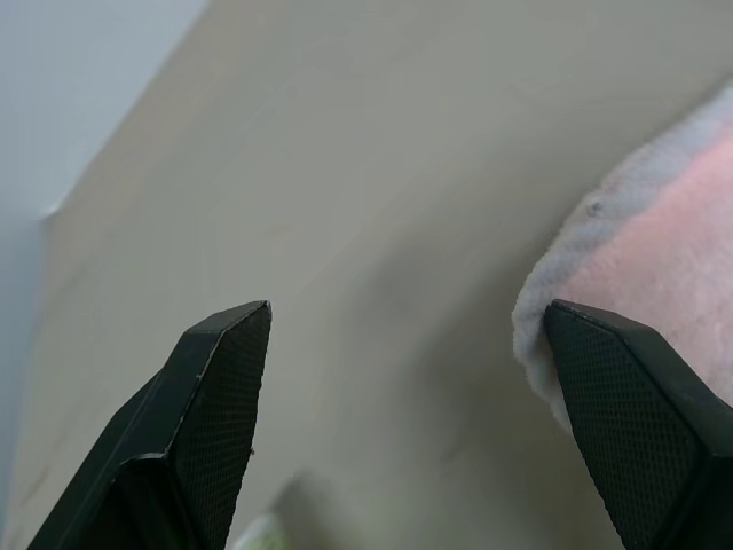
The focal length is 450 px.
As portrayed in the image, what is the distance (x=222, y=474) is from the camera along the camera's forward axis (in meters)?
0.07

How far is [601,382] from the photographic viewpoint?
78mm

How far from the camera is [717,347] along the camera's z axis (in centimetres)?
9.4

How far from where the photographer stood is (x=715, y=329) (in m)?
0.10

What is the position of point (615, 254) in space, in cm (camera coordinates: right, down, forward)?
(5.7, -0.5, 10.2)

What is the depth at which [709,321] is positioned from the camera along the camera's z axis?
0.10m

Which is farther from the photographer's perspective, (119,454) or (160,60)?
(160,60)

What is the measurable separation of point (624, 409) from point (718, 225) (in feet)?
0.19

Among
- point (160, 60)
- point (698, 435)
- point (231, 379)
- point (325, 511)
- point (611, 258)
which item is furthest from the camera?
point (160, 60)

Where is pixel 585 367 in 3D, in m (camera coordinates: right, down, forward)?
(0.041, 0.017, 0.084)

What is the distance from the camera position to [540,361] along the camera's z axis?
0.10 meters

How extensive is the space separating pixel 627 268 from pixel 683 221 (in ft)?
0.06

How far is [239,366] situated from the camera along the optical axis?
8.3 centimetres

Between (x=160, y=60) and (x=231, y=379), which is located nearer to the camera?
(x=231, y=379)

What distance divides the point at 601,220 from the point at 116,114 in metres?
0.60

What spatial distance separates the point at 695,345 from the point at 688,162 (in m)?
0.04

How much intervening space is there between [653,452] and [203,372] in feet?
0.22

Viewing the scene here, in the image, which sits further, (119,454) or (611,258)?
(611,258)

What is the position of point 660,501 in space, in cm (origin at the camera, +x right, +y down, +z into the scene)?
(4.2, 3.2, 6.4)

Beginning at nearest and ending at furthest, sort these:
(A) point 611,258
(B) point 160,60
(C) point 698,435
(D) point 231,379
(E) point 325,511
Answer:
(C) point 698,435 → (D) point 231,379 → (A) point 611,258 → (E) point 325,511 → (B) point 160,60

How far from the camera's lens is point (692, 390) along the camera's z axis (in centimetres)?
6.4

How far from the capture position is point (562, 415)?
0.10 metres

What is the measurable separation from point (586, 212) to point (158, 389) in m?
0.10
